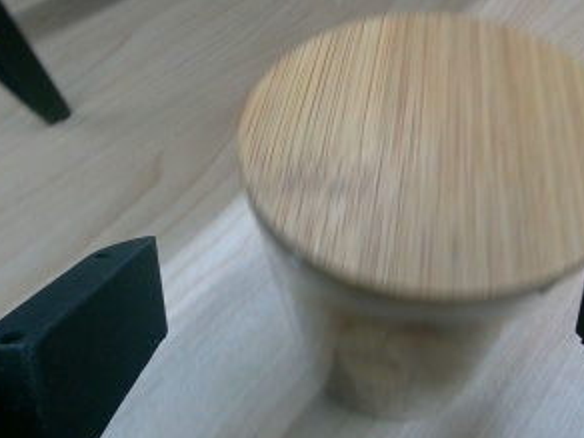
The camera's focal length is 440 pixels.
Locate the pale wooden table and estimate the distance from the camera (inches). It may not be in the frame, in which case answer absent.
(111, 181), 9.1 inches
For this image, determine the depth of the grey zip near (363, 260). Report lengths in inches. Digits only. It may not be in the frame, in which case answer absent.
absent
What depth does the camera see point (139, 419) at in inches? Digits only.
6.5
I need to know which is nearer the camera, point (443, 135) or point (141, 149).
point (443, 135)
